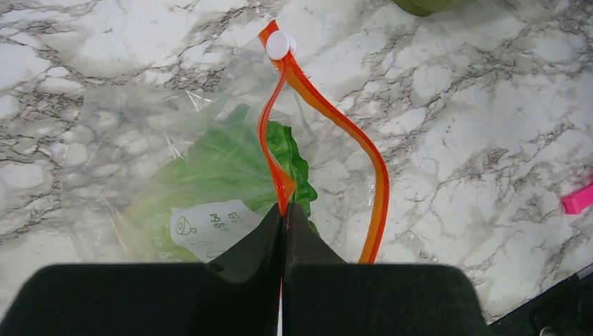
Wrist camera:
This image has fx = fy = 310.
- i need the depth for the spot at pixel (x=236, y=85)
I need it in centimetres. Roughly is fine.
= 34
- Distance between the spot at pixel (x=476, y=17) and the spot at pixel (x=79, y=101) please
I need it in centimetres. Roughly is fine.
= 52
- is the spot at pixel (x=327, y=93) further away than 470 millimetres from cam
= No.
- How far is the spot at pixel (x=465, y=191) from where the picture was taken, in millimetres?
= 409
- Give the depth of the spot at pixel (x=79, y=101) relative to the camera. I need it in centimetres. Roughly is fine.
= 30
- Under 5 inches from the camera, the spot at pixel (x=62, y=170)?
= No.
